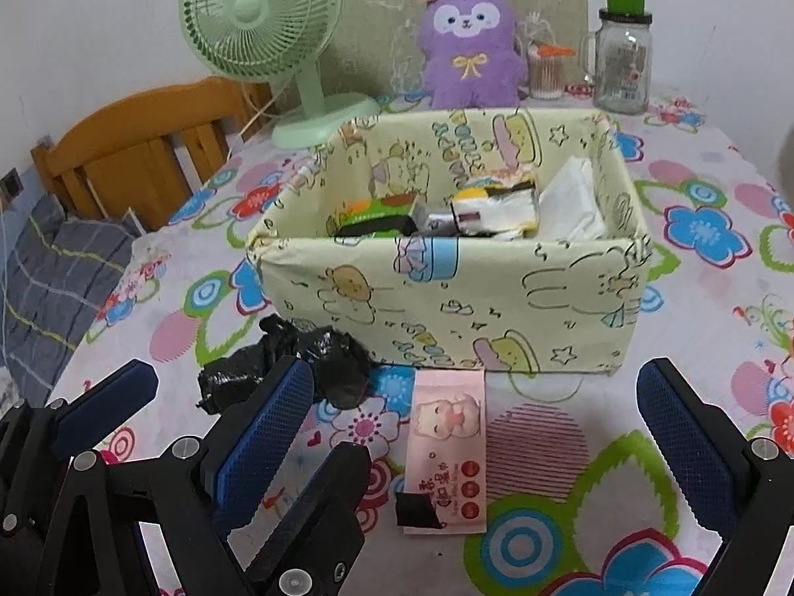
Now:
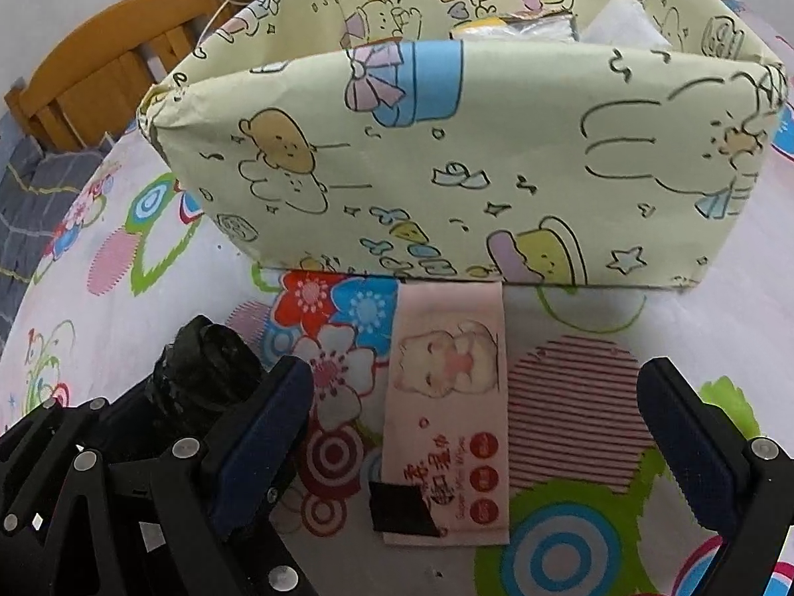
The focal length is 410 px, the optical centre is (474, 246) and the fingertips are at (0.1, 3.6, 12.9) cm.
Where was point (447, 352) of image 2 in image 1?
[447, 412]
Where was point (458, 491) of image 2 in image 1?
[453, 497]
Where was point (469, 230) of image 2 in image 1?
[462, 337]
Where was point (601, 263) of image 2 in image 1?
[547, 357]
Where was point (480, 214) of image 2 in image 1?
[469, 329]
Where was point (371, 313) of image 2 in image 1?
[396, 389]
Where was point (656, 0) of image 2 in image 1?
[597, 164]
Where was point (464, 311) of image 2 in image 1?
[459, 388]
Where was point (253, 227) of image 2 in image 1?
[317, 328]
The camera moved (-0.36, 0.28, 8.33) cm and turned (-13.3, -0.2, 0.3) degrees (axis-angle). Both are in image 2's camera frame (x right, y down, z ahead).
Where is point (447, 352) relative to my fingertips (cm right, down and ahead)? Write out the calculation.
Same point in image 1: (447, 412)
Lens distortion: too large to triangulate
Depth by eye ≈ 13.5 cm
Right of the camera = (x - centre x) × depth / focal length = (447 - 474) × 13.5 / 410 = -0.9 cm
Down from the camera = (y - centre y) × depth / focal length = (352 - 246) × 13.5 / 410 = 3.5 cm
From the fingertips = (right, down, depth) - fingertips = (-0.9, 3.5, 13.5) - (0.1, 3.6, 12.9) = (-1.0, -0.1, 0.6) cm
Would closing now pinch that exact spot? maybe
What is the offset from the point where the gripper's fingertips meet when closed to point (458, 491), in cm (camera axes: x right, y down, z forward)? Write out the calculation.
Same point in image 1: (453, 497)
Lens distortion: too large to triangulate
Depth by eye ≈ 11.0 cm
Right of the camera ≈ -0.5 cm
Down from the camera ≈ 7.5 cm
From the fingertips = (right, down, depth) - fingertips = (-0.5, 7.5, 11.0) - (0.1, 3.6, 12.9) = (-0.6, 3.9, -1.9) cm
Would closing now pinch that exact spot? no
